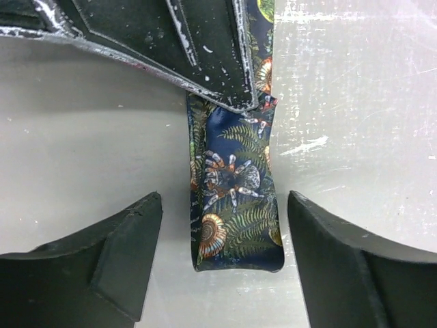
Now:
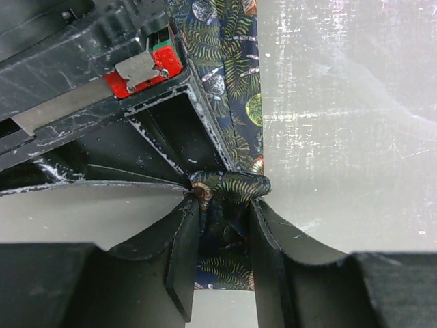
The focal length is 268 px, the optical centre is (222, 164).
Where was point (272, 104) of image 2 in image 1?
[284, 3]
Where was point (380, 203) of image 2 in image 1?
[391, 123]
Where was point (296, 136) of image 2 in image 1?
[307, 41]
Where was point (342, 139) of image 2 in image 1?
[356, 48]
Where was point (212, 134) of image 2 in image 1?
moved
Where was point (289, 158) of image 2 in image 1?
[299, 65]
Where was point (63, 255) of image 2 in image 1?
on the gripper
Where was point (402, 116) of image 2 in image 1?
[422, 25]
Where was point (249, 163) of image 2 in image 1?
[257, 65]
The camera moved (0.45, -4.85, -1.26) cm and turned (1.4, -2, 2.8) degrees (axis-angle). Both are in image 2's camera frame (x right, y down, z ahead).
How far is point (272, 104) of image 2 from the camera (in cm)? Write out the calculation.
In image 1: (284, 3)
Lens distortion: small
With the camera's turn undone = (284, 3) rotated by (-1.4, 2, -2.8) degrees = (285, 7)
Parallax in y = 7 - 104 = -97 px
Pixels from centre = 7 - 164 = -157 px
Depth = (focal length · move down - pixels from centre · move ahead) / parallax = (268 · (-4.85) - (-157) · (-1.26)) / (-97) = (-1299.8 - 197.82) / (-97) = -1497.62 / (-97) = 15.4 cm
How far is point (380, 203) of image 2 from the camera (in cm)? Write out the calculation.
In image 1: (391, 123)
Lens distortion: small
With the camera's turn undone = (391, 123) rotated by (-1.4, 2, -2.8) degrees = (402, 120)
Parallax in y = 120 - 203 = -83 px
Pixels from centre = 120 - 164 = -44 px
Depth = (focal length · move down - pixels from centre · move ahead) / parallax = (268 · (-4.85) - (-44) · (-1.26)) / (-83) = (-1299.8 - 55.44) / (-83) = -1355.24 / (-83) = 16.3 cm
